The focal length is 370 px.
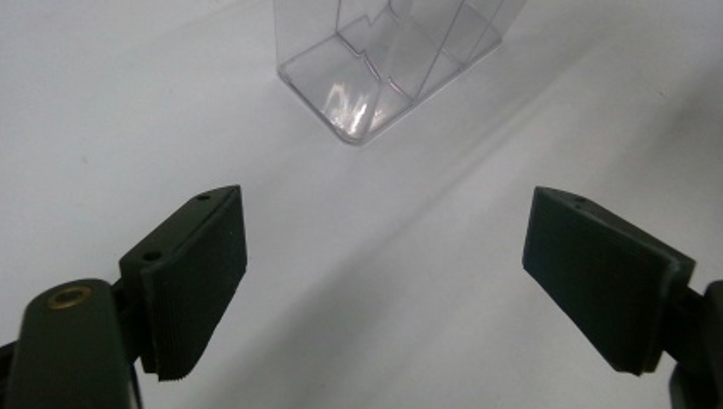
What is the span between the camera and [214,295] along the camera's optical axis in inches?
3.18

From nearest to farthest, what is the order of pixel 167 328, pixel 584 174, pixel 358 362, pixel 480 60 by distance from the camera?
pixel 167 328 → pixel 358 362 → pixel 584 174 → pixel 480 60

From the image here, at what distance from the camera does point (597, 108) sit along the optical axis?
21.5 cm

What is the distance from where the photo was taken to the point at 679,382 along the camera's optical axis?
60 mm

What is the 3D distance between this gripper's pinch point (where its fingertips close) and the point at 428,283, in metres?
0.05

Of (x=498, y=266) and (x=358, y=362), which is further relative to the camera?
(x=498, y=266)

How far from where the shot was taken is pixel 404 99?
0.19 m

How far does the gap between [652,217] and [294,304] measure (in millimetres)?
185

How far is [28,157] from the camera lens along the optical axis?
0.487 ft

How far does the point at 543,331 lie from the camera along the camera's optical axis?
0.15 meters

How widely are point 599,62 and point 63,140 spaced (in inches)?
11.55

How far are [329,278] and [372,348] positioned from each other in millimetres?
31

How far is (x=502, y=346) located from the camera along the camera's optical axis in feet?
0.49

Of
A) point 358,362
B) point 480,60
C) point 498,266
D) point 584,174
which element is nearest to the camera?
point 358,362

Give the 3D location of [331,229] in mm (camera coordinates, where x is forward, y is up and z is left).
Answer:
(157, -11, 12)

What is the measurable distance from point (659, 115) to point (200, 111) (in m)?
0.26

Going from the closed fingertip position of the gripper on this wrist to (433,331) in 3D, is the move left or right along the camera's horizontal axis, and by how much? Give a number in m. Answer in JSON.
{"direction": "right", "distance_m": 0.019}

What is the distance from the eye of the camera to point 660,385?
15.4cm

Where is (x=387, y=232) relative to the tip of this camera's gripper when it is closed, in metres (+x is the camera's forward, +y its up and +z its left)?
(0.048, -0.006, -0.002)

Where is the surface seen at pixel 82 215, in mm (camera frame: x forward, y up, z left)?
(143, -5, 109)

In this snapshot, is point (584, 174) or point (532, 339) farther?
point (584, 174)

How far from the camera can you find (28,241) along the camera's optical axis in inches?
5.38

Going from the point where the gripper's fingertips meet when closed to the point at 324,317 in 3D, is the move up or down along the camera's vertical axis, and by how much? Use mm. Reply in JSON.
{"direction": "down", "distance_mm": 38}

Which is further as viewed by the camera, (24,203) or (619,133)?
(619,133)

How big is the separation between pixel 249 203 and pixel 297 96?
61 millimetres

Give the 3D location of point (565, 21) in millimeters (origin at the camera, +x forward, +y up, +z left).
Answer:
(242, 121, -136)

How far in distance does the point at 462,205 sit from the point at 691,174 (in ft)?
0.47
